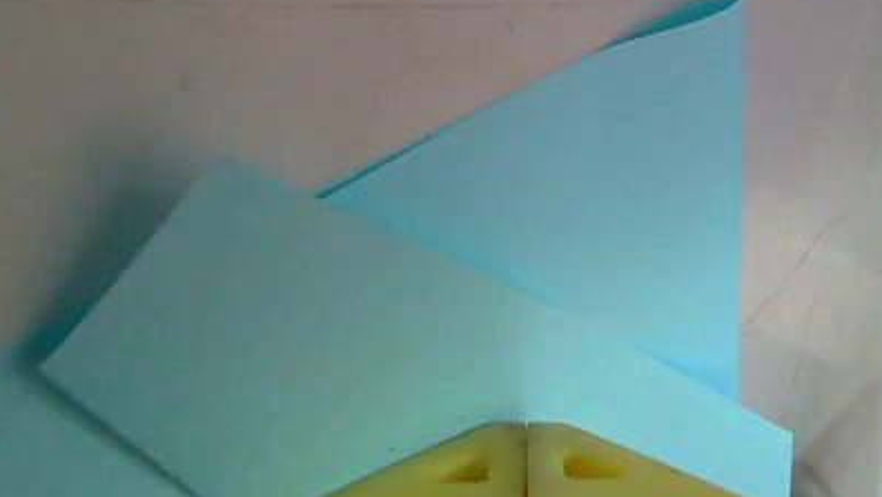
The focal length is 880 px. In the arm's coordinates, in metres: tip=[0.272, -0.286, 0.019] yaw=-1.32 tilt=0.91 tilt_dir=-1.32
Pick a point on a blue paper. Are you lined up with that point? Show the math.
Blue paper: pixel (283, 346)
Going straight down, the gripper lands at: (494, 451)
Error right in the picture ≈ -0.024 m
Error up in the picture ≈ 0.030 m
Picture right, in the arm's axes = (cos(yaw), sin(yaw)) = (cos(-1.32), sin(-1.32)) = (0.248, -0.969)
Picture up, in the arm's axes = (-sin(yaw), cos(yaw)) = (0.969, 0.248)
Move = error right * picture right + error up * picture up = -0.024 * (0.248, -0.969) + 0.030 * (0.969, 0.248) = (0.023, 0.031) m
Target = tip + move = (0.272, -0.286) + (0.023, 0.031) = (0.295, -0.255) m
Length of the move = sqrt(0.023^2 + 0.031^2) = 0.039 m
Lined up (within 0.02 m)? 0.039 >= 0.02, so no
